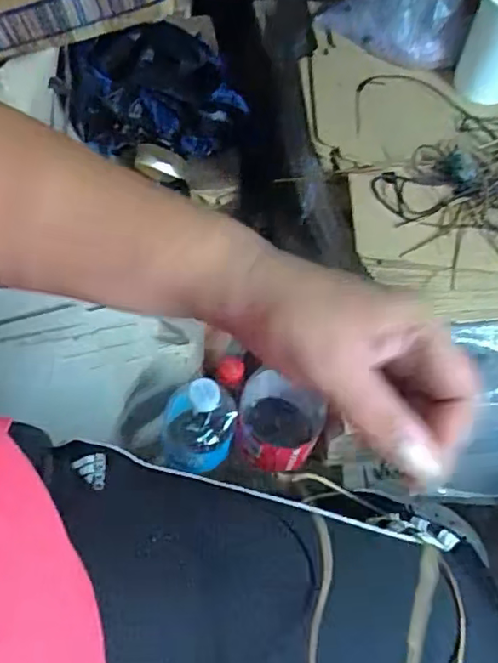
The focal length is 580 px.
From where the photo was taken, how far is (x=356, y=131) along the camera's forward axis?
0.497 m

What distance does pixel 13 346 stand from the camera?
22.76 inches

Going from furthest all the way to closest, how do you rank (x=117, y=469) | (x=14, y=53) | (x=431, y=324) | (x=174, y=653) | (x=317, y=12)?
(x=317, y=12)
(x=14, y=53)
(x=117, y=469)
(x=174, y=653)
(x=431, y=324)

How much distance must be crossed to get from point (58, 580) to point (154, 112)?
0.435 metres

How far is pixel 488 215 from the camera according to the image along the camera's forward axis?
0.441 m

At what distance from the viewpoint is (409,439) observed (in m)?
0.241

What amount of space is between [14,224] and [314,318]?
15.2 cm

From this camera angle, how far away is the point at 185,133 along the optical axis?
22.42 inches

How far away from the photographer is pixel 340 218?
456mm

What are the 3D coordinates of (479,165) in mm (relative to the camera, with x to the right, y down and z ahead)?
(178, -130, 448)

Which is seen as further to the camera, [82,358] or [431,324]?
[82,358]

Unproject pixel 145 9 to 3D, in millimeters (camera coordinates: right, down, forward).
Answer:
(-83, -258, 441)

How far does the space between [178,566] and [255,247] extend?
7.20 inches

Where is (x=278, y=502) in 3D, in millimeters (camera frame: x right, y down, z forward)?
(18, 104, 365)

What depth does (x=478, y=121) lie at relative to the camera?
510 millimetres

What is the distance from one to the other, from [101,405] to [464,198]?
0.439m

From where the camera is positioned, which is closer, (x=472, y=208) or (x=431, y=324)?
(x=431, y=324)

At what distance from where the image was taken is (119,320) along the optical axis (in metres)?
0.604

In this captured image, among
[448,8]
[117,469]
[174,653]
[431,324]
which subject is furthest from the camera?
[448,8]

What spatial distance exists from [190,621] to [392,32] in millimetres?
503

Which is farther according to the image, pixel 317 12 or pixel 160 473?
pixel 317 12

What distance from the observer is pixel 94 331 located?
1.954ft
